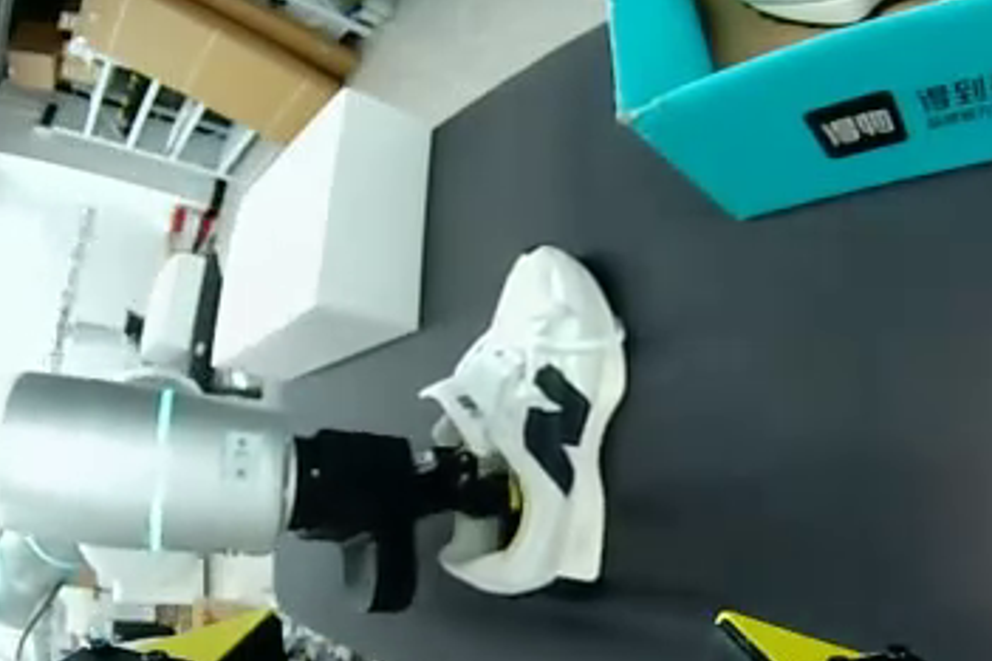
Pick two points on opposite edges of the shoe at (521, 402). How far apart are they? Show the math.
Physical span ≈ 27.8 cm
Edge pixels: (496, 591), (543, 246)
Apparent span = sqrt((543 - 496)^2 + (591 - 246)^2) = 348 px
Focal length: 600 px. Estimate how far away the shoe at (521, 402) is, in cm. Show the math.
Depth = focal length * physical span / apparent span = 600 * 27.8 / 348 = 47.9 cm
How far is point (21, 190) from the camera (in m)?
3.408
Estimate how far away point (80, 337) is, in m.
3.377
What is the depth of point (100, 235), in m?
3.918
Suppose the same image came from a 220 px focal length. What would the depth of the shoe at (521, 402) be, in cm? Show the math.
Depth = focal length * physical span / apparent span = 220 * 27.8 / 348 = 17.6 cm
